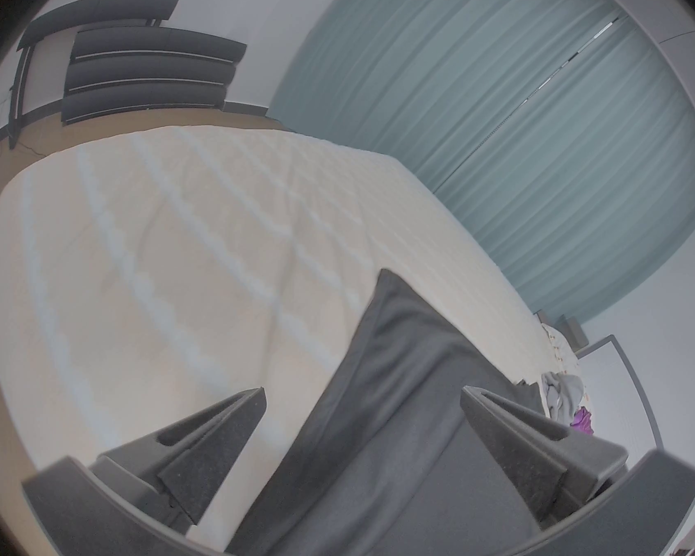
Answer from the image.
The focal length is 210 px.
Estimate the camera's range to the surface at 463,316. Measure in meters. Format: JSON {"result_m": 0.392}
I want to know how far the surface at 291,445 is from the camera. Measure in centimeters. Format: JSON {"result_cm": 12.0}
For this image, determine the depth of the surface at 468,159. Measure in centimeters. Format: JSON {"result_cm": 117.3}
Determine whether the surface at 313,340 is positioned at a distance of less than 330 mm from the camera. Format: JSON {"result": true}
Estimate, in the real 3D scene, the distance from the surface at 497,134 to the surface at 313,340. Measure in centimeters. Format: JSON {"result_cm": 161.1}
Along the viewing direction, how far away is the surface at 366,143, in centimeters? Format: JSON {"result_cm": 145.2}
